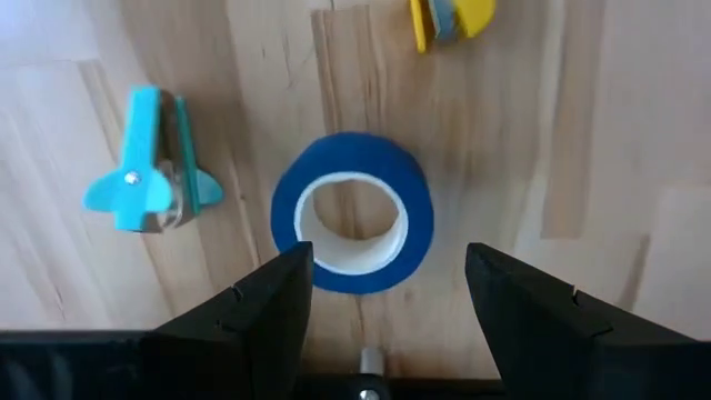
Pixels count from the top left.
To reach the tape roll, which way would the teal stapler remover need to slide across the image, right or left?
A. right B. left
Answer: A
Considering only the image's vertical axis, to reach the tape roll, which way does the teal stapler remover need to move?
A. down B. up
Answer: A
